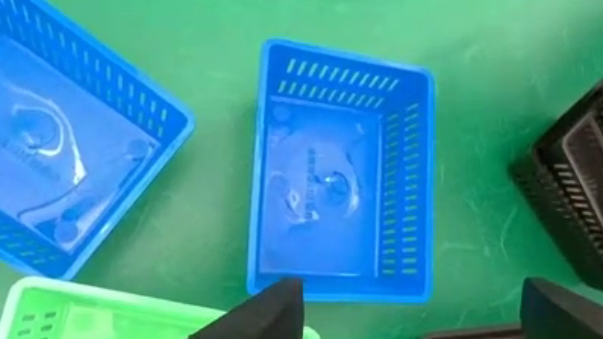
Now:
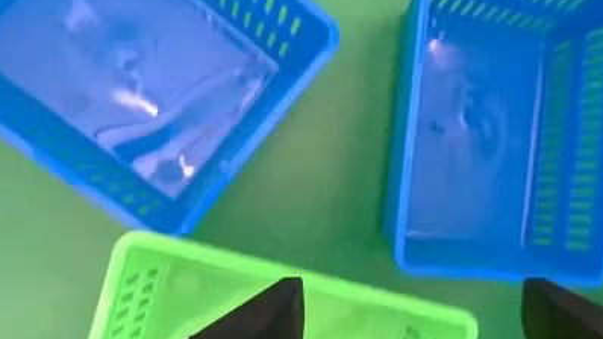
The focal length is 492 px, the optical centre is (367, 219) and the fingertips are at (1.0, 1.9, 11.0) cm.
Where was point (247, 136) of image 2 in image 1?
[123, 200]
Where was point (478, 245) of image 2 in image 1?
[335, 278]
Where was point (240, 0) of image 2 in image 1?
[121, 96]
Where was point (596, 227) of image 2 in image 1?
[419, 256]
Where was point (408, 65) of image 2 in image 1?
[258, 138]
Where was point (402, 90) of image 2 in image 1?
[255, 157]
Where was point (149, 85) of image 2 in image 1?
[50, 164]
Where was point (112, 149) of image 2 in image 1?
[17, 215]
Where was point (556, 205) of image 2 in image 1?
[395, 241]
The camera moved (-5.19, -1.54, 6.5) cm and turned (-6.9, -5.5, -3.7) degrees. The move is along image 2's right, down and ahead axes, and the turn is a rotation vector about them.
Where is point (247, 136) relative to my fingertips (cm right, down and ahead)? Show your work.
Same point in image 1: (123, 200)
Lens distortion: small
With the camera's turn undone = (123, 200) rotated by (6.9, 5.5, 3.7) degrees = (180, 128)
Disparity in x = 180 - 247 = -67 px
Pixels from centre = 180 - 367 = -187 px
Depth = (focal length * move right - pixels from centre * move ahead) / disparity = (492 * (-5.19) - (-187) * 6.5) / (-67) = (-2553.48 - (-1215.5)) / (-67) = -1337.98 / (-67) = 20.0 cm
Right of the camera = (x - centre x) * depth / focal length = (247 - 367) * 20.0 / 492 = -4.9 cm
Down from the camera = (y - centre y) * depth / focal length = (136 - 219) * 20.0 / 492 = -3.4 cm
From the fingertips = (right, down, depth) - fingertips = (-4.9, -3.4, 20.0) - (1.0, 1.9, 11.0) = (-5.9, -5.3, 9.0) cm
Is that point where the fingertips would close? no
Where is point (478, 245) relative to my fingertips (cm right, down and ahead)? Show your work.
Same point in image 1: (335, 278)
Lens distortion: small
With the camera's turn undone = (335, 278) rotated by (6.9, 5.5, 3.7) degrees = (381, 218)
Disparity in x = 381 - 478 = -97 px
Pixels from centre = 381 - 367 = 14 px
Depth = (focal length * move right - pixels from centre * move ahead) / disparity = (492 * (-5.19) - 14 * 6.5) / (-97) = (-2553.48 - 91) / (-97) = -2644.48 / (-97) = 27.3 cm
Right of the camera = (x - centre x) * depth / focal length = (478 - 367) * 27.3 / 492 = 6.2 cm
Down from the camera = (y - centre y) * depth / focal length = (245 - 219) * 27.3 / 492 = 1.4 cm
From the fingertips = (right, down, depth) - fingertips = (6.2, 1.4, 27.3) - (1.0, 1.9, 11.0) = (5.2, -0.5, 16.3) cm
Is that point where the fingertips would close? no
